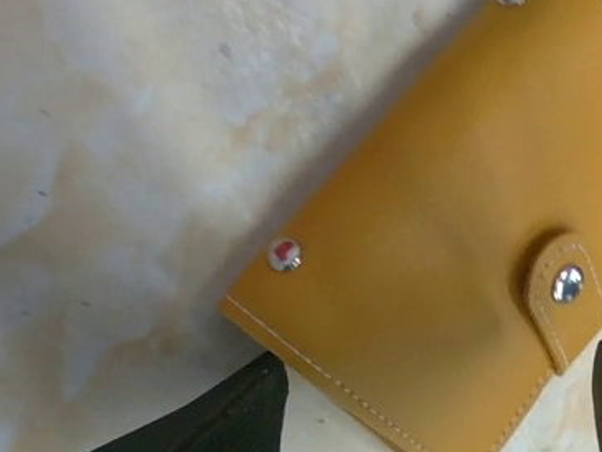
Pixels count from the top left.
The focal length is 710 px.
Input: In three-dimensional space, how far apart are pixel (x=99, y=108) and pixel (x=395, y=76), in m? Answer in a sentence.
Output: It comes to 0.058 metres.
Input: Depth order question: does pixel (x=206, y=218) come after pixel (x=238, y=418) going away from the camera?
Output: yes
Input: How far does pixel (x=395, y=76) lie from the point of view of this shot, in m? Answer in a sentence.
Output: That's 0.152 metres.
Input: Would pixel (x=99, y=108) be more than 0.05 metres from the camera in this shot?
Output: yes
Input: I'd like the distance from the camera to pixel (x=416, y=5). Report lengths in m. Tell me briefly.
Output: About 0.151 metres.
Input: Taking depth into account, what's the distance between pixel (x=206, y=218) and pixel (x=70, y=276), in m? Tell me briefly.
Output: 0.026 metres
